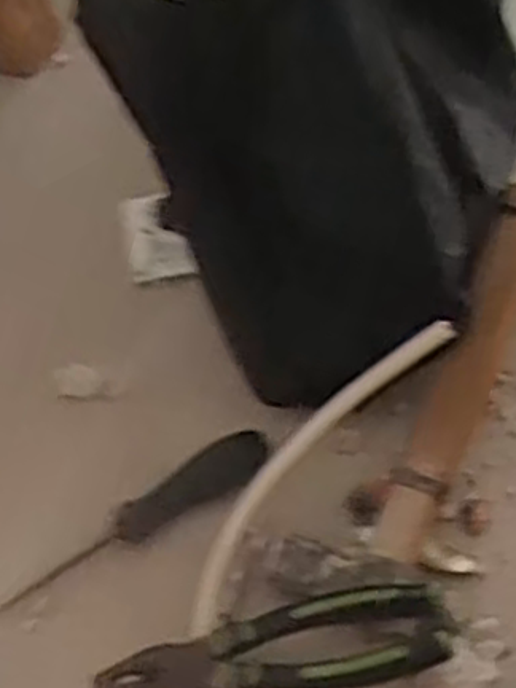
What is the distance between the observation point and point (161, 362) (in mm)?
817

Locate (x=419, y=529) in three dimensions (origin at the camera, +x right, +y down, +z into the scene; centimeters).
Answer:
(9.6, 11.0, 63.3)

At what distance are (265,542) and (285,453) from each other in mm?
57

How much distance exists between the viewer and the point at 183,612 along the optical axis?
2.135ft

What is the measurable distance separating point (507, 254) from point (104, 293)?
309mm

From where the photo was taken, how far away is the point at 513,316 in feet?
2.38

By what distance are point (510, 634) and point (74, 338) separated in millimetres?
422

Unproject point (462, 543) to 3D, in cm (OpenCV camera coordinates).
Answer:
(12.3, 12.0, 64.2)

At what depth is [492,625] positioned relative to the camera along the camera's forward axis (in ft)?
2.02

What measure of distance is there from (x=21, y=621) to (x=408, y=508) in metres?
0.24

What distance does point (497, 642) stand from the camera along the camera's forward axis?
609 mm

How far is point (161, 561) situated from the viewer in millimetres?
658

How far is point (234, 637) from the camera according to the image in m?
0.58

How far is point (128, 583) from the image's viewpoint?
25.74 inches

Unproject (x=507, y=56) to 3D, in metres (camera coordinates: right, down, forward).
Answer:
(0.153, -0.175, 0.663)

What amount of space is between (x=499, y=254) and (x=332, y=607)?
0.858ft

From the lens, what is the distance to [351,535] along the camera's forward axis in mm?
659

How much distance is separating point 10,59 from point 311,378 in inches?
17.22
